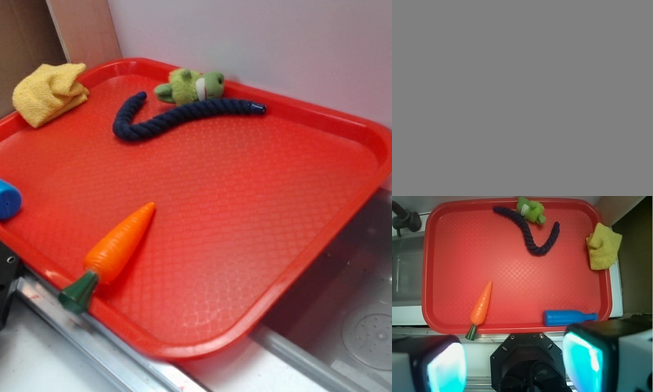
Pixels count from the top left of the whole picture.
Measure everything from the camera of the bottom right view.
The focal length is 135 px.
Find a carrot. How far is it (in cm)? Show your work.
Location: (482, 305)
Edges: (468, 339), (492, 281)
Apparent span = sqrt((492 - 468)**2 + (339 - 281)**2) = 63 px
Real span ~ 12.4 cm
Distance from the camera = focal length * real span / apparent span = 135 * 12.4 / 63 = 26.6 cm
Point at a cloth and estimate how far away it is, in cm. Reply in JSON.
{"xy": [603, 246], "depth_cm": 25.0}
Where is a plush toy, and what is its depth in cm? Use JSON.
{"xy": [531, 211], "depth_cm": 27.8}
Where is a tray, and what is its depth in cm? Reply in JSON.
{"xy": [441, 249], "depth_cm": 29.4}
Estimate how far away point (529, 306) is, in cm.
28.5
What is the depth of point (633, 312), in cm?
26.8
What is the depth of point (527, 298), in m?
0.287
